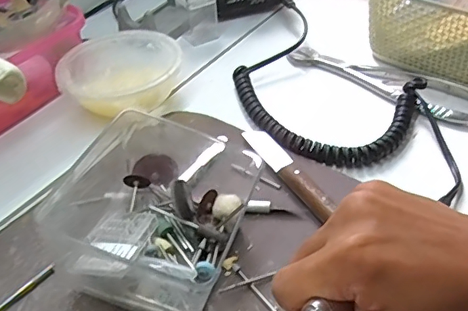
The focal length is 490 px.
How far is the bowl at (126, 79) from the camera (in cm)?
44.7
